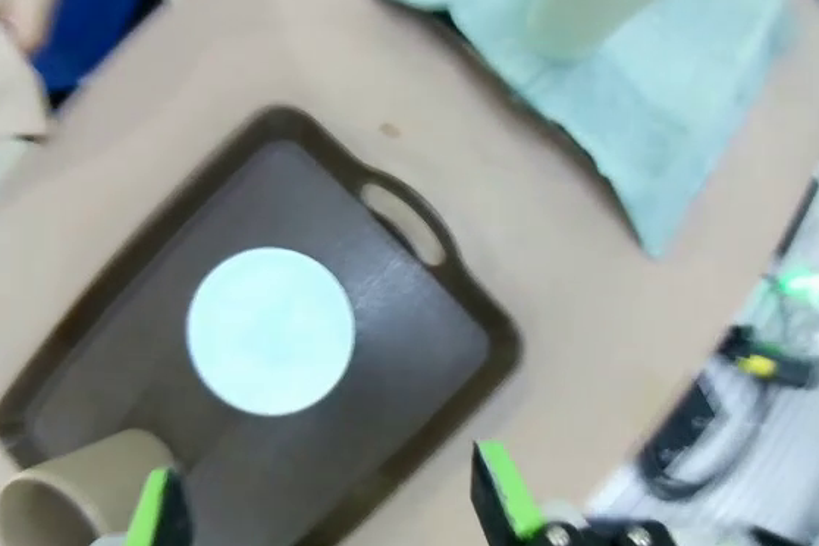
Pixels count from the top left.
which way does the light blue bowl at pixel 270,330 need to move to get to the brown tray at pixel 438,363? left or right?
Right

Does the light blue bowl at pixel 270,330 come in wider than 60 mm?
Yep

